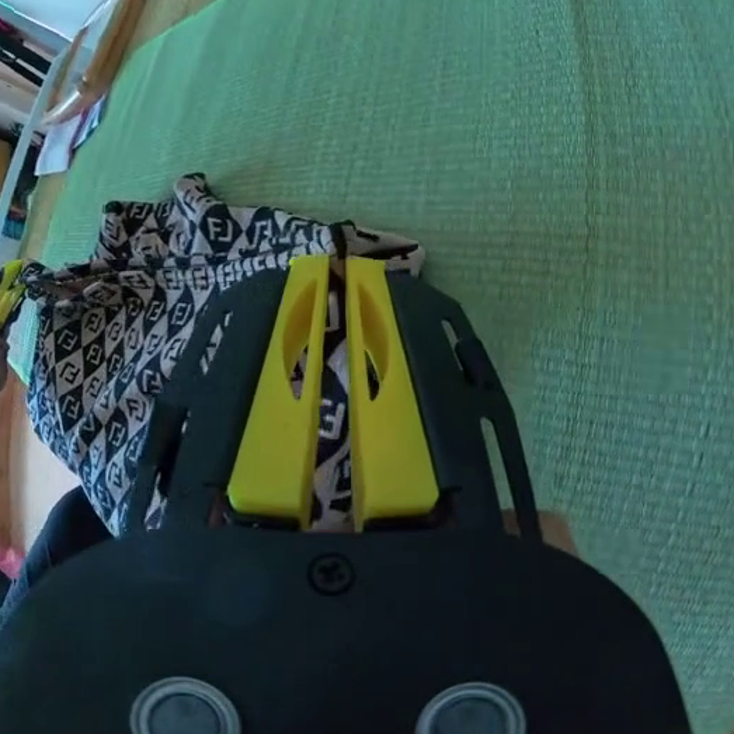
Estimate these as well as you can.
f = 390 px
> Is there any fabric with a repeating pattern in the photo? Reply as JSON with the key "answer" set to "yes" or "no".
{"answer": "yes"}
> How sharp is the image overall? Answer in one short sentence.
The image is slightly soft, but the main objects are still clear.
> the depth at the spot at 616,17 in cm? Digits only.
20.9
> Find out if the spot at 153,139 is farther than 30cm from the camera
Yes.
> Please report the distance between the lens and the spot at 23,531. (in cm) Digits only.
282.8
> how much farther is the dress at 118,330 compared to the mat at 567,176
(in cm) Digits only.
22.6
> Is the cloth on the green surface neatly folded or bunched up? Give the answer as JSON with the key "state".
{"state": "bunched up"}
